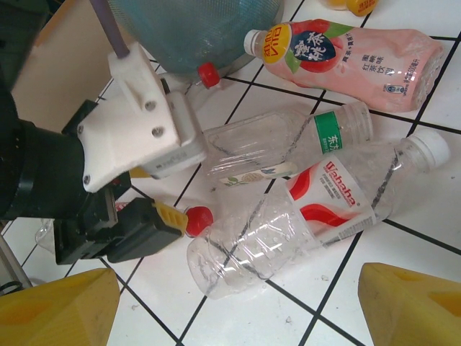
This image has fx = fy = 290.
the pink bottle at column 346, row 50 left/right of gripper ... Right.
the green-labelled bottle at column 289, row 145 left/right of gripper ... Right.
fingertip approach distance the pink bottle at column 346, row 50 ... 22.0 centimetres.
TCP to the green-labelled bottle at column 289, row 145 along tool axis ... 21.1 centimetres.
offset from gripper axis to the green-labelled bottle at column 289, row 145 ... 5.8 centimetres right, then 3.1 centimetres down.
